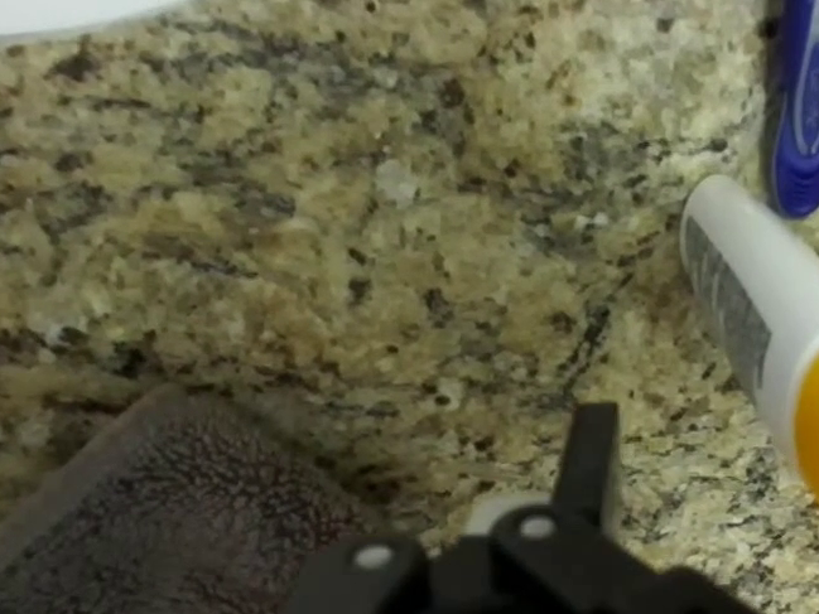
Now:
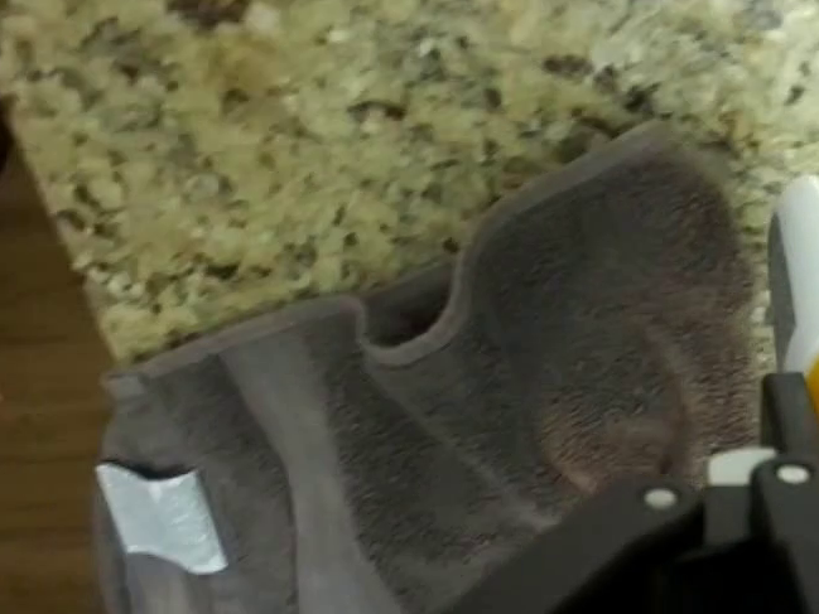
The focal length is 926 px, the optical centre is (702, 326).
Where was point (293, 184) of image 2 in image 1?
out of view
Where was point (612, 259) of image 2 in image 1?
[168, 585]
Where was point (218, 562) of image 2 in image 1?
out of view
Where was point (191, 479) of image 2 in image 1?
out of view
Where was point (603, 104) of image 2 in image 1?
[84, 379]
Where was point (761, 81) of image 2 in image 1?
[302, 287]
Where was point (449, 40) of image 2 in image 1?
out of view
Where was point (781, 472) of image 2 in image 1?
on the gripper
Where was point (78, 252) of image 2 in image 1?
out of view
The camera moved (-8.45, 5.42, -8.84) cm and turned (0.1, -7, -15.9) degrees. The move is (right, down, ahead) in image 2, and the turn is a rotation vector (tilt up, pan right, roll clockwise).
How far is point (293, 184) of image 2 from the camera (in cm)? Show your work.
Match in image 1: out of view, so can't triangulate
Depth ≈ 34.4 cm
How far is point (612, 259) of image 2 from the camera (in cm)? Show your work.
Match in image 1: (168, 585)
Lens distortion: small
Without the rotation = (168, 585) rotated by (-0.1, 7, 15.9) degrees = (262, 439)
Disparity in x = 262 - 612 = -350 px
Pixels from centre = 262 - 702 = -440 px
Depth = (focal length × move right - pixels from centre × move ahead) / disparity = (926 × (-8.45) - (-440) × (-8.84)) / (-350) = (-7824.7 - 3889.6) / (-350) = -11714.3 / (-350) = 33.5 cm
